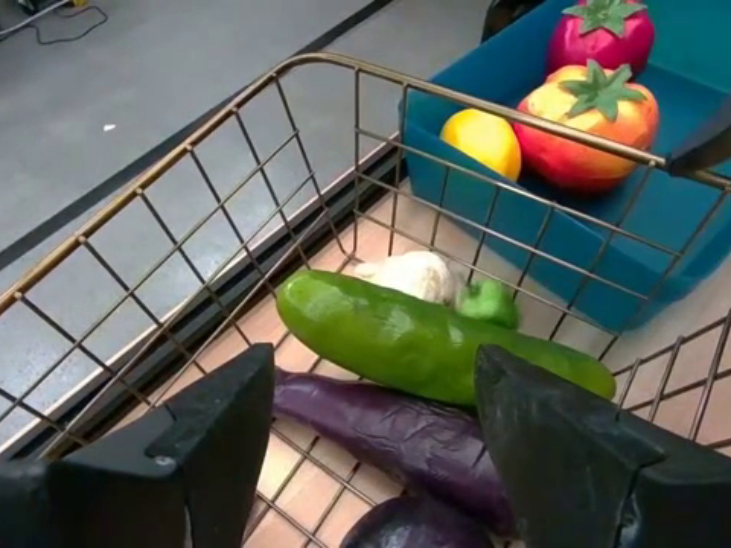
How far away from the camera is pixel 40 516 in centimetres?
3.4

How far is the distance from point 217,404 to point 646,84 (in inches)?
17.22

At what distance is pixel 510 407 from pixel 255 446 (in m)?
0.046

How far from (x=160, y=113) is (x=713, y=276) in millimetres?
1871

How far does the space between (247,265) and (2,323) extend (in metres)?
1.341

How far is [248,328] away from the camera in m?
0.292

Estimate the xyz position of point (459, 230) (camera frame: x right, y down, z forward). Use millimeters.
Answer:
(61, -28, 328)

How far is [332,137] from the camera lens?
1.637 meters

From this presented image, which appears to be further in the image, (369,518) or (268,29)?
(268,29)

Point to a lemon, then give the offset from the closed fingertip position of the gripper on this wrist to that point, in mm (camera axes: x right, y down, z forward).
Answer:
(483, 140), offset (68, -101, 194)

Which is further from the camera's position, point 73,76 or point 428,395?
point 73,76

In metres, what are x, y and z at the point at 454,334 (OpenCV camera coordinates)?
(0.039, 0.026, 0.219)

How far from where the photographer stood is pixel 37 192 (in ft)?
5.171

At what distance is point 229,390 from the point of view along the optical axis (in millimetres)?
78

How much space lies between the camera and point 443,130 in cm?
32.4

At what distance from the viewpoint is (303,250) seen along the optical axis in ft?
1.019

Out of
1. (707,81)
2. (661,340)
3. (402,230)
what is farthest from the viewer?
(707,81)

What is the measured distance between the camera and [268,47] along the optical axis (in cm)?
198.5
